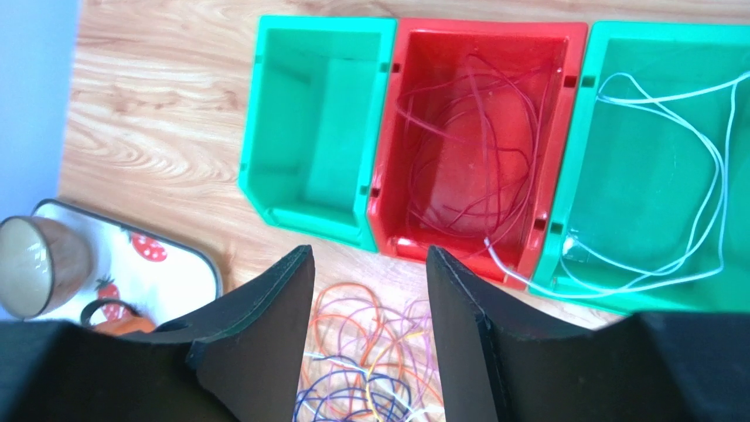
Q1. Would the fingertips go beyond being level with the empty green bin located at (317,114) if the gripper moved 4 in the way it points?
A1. No

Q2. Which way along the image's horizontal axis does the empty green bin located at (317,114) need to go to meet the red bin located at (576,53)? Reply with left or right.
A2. right

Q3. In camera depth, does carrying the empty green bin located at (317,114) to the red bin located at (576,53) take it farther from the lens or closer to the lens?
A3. closer

